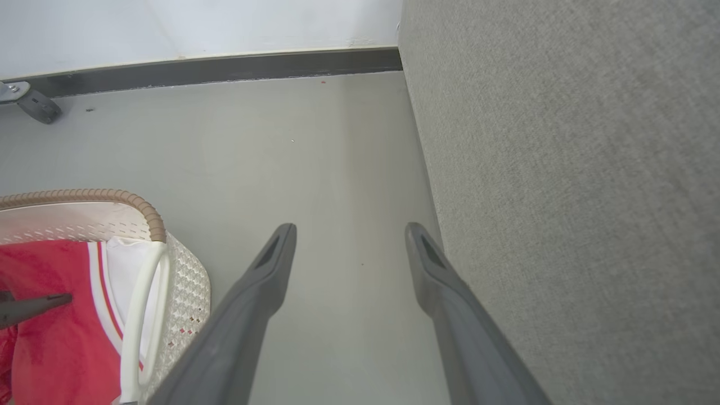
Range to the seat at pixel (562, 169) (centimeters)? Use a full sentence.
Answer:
Looking through the camera, the seat at pixel (562, 169) is about 12 centimeters away.
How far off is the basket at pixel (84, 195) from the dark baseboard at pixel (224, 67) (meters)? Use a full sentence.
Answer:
In the real scene, the dark baseboard at pixel (224, 67) and the basket at pixel (84, 195) are separated by 0.37 meters, point to point.
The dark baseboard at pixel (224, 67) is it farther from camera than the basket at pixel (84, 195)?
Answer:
Yes
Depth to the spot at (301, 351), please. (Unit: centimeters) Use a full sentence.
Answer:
The range from the camera to the spot at (301, 351) is 33 centimeters.
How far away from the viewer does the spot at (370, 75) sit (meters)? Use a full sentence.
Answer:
Relative to the camera, the spot at (370, 75) sits at a depth of 0.52 meters.
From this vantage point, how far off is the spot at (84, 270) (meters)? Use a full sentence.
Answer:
The spot at (84, 270) sits 0.29 meters from the camera.
